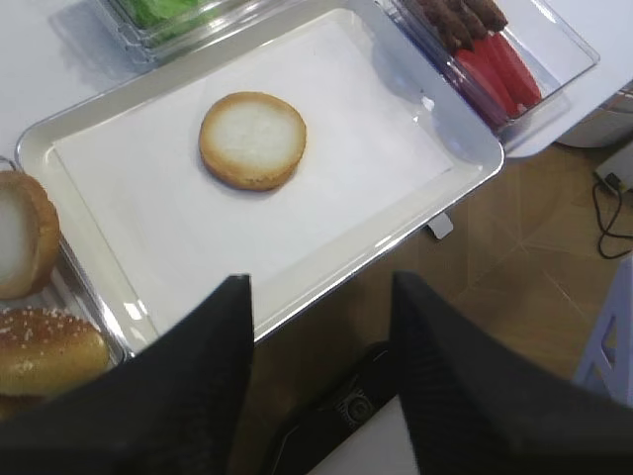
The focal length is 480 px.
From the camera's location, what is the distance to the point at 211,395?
0.083 metres

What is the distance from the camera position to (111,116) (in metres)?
0.444

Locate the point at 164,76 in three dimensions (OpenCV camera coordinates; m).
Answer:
(-0.142, -0.128, 0.452)

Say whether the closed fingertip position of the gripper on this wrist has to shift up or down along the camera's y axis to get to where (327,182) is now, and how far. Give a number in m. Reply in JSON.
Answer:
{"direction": "up", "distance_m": 0.058}

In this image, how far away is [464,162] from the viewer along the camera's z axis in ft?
1.550

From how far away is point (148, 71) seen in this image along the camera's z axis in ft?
1.447

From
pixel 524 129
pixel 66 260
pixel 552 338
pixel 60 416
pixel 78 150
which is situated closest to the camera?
pixel 60 416

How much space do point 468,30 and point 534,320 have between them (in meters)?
1.060

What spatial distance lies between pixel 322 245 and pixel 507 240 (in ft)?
3.617

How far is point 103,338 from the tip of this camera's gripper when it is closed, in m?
0.278

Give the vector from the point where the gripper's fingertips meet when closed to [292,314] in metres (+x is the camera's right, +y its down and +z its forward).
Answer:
(-0.021, 0.052, 0.267)

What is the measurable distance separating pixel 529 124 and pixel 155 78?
0.375 metres

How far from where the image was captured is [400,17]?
1.614ft

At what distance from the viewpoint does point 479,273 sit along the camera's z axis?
1.341 m

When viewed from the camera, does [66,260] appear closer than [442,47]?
Yes

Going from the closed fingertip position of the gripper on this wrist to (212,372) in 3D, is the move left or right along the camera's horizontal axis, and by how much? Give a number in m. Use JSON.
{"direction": "left", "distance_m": 0.019}

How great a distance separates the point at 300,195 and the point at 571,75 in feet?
1.042

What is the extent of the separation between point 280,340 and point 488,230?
0.666m

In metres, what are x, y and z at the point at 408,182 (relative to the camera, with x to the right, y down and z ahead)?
(0.087, -0.031, 0.460)

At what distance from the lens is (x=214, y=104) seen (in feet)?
1.473

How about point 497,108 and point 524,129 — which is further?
point 524,129

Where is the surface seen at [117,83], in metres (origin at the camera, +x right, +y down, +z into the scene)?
(-0.190, -0.124, 0.462)

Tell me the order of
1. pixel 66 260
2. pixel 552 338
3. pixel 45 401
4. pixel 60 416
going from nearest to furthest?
pixel 60 416 → pixel 45 401 → pixel 66 260 → pixel 552 338

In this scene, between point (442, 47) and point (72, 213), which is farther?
point (442, 47)

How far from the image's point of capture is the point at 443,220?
137.1cm

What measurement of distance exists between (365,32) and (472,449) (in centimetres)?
50.8

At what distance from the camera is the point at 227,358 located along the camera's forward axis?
95 millimetres
